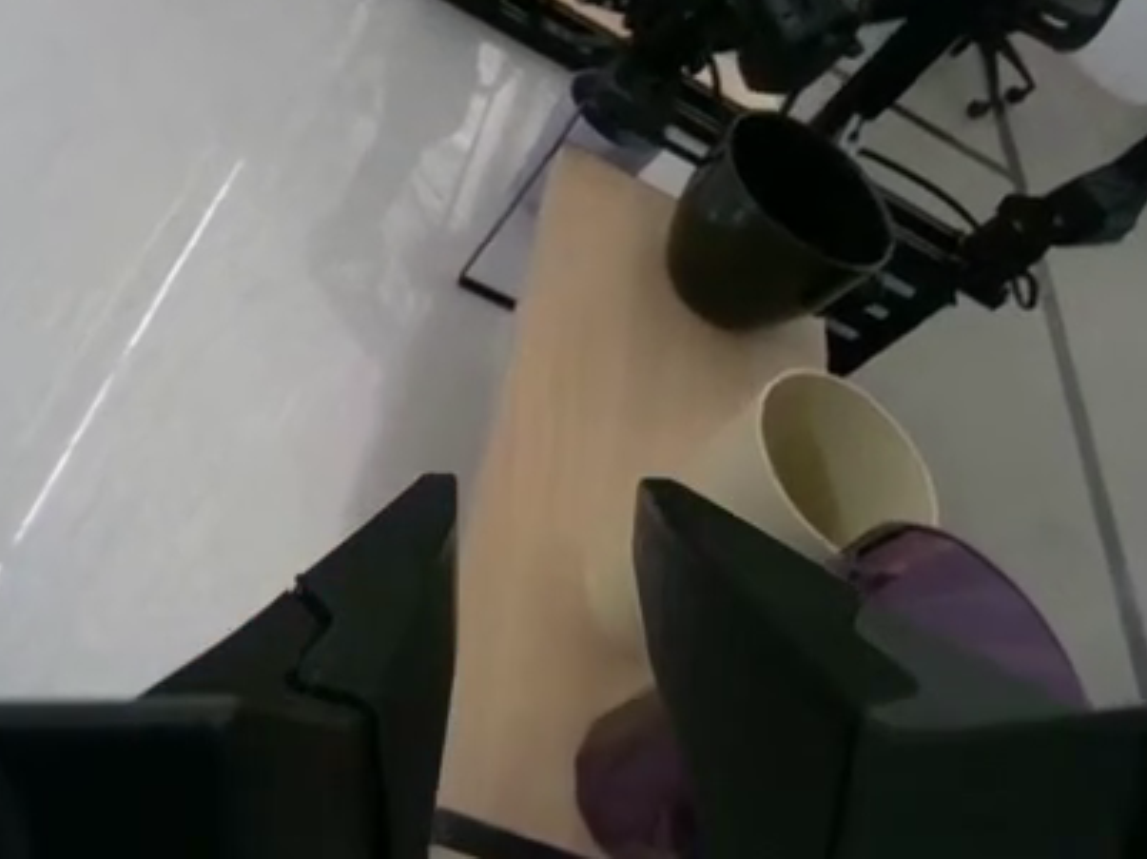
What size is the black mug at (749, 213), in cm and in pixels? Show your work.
Real span ≈ 9.4 cm
Edges: (702, 165), (835, 299)
Span in pixels = √((835 - 702)² + (299 - 165)²) = 189 px
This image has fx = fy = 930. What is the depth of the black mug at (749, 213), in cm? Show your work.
Distance = focal length × real span / span in pixels = 930 × 9.4 / 189 = 46.3 cm
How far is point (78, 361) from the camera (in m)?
0.51
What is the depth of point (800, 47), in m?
0.48
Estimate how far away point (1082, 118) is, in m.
2.83
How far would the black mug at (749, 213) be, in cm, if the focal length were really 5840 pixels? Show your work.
Distance = focal length × real span / span in pixels = 5840 × 9.4 / 189 = 290.5 cm
